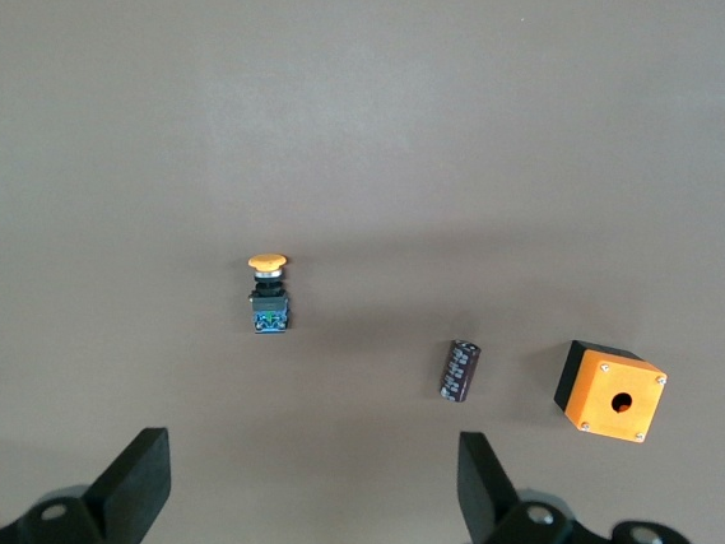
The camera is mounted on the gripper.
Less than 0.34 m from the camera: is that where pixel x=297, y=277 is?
No
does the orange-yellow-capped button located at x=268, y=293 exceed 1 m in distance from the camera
No
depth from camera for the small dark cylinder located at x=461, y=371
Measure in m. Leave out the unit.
0.529
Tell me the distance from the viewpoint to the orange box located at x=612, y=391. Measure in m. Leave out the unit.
0.500
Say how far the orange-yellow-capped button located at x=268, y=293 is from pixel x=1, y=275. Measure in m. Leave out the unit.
0.298
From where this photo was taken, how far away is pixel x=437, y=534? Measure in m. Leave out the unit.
0.603
